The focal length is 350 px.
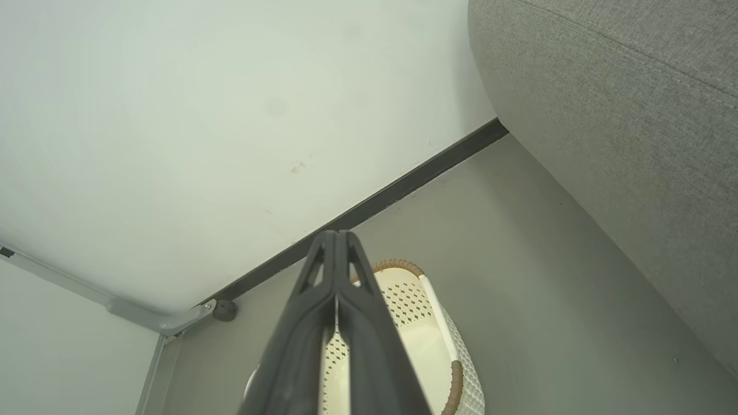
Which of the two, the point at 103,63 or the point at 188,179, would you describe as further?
the point at 188,179

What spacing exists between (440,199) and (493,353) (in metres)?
0.318

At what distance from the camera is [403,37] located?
1.874 feet

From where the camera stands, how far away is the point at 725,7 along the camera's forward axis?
195mm

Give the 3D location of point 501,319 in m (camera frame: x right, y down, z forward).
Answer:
(0.195, 0.165, 0.508)

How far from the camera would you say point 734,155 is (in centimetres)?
18.2

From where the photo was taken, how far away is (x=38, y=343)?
2.208 ft

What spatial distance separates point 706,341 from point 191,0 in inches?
27.70

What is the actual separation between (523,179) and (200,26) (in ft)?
1.897

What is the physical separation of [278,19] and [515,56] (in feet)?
1.143

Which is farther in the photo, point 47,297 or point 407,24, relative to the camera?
point 47,297

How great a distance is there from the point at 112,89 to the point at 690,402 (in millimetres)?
886

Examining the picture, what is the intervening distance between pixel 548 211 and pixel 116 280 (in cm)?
99.8

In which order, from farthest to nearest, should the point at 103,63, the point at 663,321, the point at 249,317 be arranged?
the point at 249,317, the point at 103,63, the point at 663,321

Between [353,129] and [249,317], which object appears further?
[249,317]

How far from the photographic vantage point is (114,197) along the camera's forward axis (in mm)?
691

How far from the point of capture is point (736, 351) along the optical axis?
23.5cm

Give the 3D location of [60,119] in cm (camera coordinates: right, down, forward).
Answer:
(-53.8, -15.5, 57.5)

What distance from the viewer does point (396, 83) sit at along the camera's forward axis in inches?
24.31

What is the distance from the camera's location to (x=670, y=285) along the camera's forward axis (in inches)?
11.45

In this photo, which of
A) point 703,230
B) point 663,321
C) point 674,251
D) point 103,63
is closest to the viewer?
point 703,230

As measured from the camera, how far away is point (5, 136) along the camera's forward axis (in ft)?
1.892

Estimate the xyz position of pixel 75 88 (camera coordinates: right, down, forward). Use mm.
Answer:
(-482, -197, 547)
